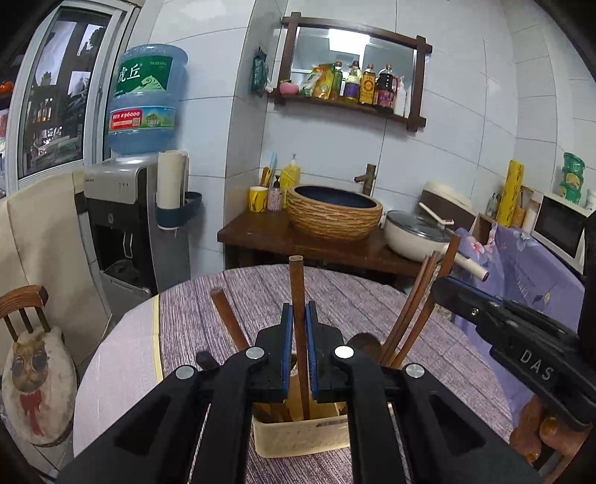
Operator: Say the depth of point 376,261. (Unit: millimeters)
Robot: 737 mm.
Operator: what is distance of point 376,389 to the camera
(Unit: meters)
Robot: 0.058 m.
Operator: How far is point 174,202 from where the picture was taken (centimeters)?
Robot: 59.3 cm.
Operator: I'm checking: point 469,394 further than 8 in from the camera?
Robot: Yes.
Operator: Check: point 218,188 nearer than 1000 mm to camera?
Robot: Yes.
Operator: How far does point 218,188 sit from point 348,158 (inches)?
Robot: 25.2 in.
